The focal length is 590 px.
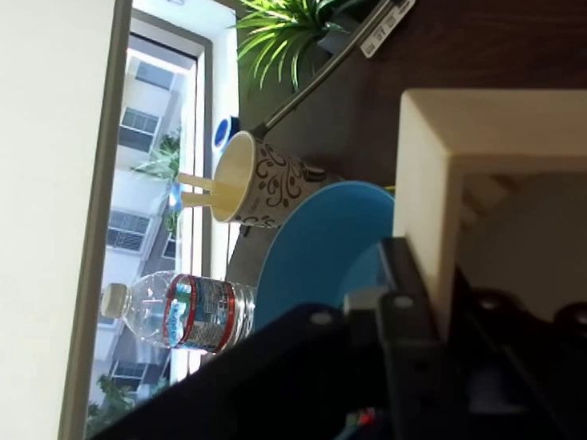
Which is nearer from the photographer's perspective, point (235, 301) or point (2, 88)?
point (235, 301)

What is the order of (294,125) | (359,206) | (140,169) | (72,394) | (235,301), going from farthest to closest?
(140,169), (72,394), (294,125), (235,301), (359,206)

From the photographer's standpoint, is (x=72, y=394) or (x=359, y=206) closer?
(x=359, y=206)

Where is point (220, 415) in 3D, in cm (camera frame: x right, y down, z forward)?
(-1.1, 3.1, 9.3)

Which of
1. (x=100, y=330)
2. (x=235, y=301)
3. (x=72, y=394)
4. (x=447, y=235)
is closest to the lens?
(x=447, y=235)

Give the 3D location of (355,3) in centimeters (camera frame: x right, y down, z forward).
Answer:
(16.9, -59.3, 159.0)

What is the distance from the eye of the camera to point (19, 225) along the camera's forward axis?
1.319 m

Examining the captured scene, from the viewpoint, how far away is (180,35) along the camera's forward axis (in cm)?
209.1

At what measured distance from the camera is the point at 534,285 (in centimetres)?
18.4

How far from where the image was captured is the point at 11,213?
132.4 cm

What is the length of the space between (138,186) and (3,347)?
2.883ft

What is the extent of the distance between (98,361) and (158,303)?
95.1 cm

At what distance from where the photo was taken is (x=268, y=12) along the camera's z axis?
66.48 inches

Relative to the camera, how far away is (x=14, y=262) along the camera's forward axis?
1.279 m

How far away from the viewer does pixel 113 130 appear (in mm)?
1562

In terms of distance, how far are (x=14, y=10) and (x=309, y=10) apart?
78.5 cm

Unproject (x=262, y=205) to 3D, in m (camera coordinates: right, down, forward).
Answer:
(-0.029, -0.014, 0.549)

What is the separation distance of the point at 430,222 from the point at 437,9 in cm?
47.6

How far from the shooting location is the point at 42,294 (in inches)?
50.36

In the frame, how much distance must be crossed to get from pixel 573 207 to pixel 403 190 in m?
0.056

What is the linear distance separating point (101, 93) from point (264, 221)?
1199 millimetres

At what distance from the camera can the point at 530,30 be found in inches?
17.34

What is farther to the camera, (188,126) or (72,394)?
(188,126)
